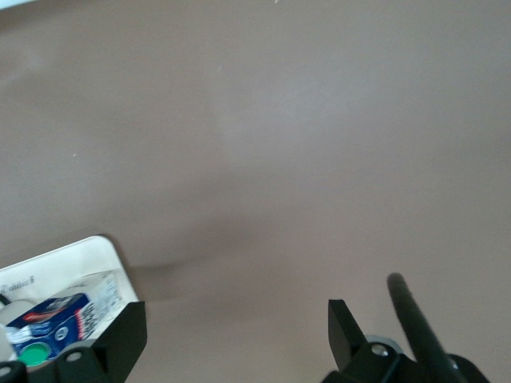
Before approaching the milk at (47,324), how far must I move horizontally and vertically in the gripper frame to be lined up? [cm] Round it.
Move the gripper 28cm left and 16cm down.
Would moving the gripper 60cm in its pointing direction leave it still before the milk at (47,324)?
no
